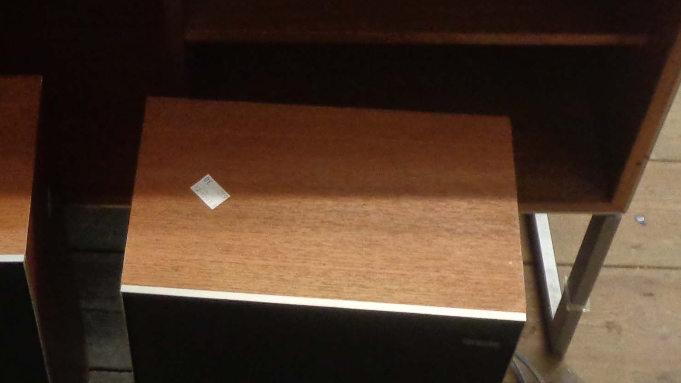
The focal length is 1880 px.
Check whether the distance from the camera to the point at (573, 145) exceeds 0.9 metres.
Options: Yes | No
Yes
